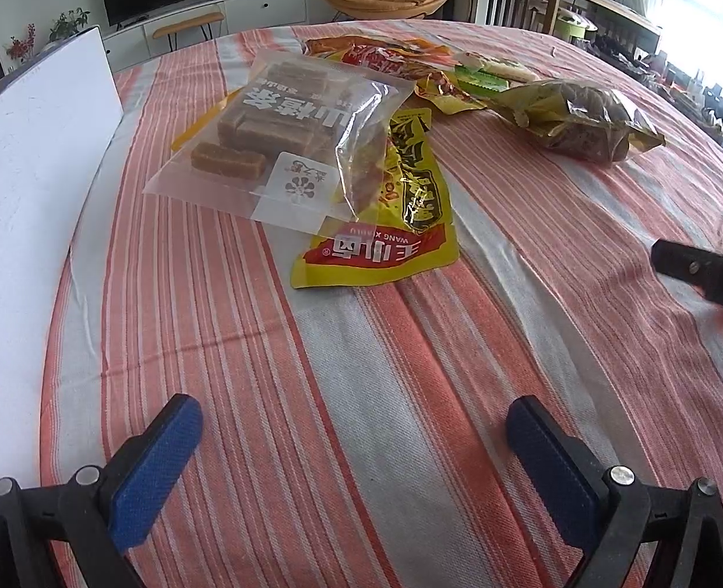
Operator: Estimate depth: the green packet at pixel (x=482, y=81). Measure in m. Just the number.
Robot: 0.274
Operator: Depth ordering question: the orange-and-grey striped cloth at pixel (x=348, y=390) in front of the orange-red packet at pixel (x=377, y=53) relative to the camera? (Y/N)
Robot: Y
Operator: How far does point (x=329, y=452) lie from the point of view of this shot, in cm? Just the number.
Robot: 10.6
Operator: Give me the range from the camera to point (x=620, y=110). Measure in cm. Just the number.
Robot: 18.3
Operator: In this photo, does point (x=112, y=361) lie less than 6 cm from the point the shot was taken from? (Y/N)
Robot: N
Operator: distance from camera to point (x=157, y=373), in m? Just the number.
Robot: 0.118
